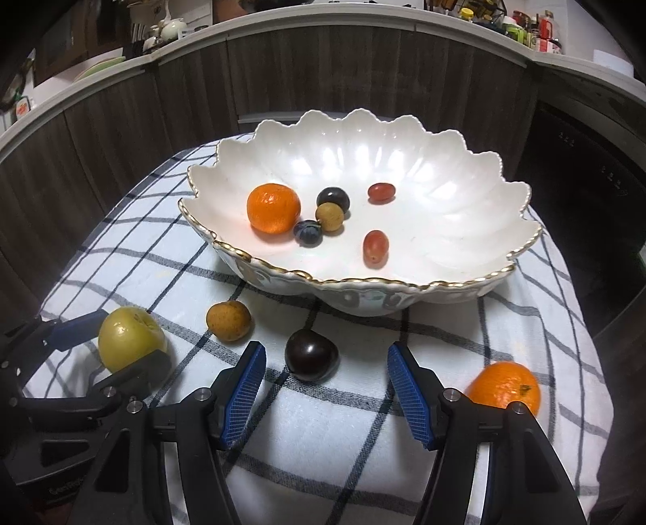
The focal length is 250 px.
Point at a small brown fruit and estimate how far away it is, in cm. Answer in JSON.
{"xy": [229, 320], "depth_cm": 13.5}
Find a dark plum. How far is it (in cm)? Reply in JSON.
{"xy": [311, 354], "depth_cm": 12.2}
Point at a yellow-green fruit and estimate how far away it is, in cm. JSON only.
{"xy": [131, 343], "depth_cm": 10.1}
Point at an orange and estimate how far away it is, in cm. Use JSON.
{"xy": [504, 388], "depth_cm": 9.0}
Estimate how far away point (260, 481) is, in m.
0.092
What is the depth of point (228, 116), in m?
0.717
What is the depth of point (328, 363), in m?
0.123
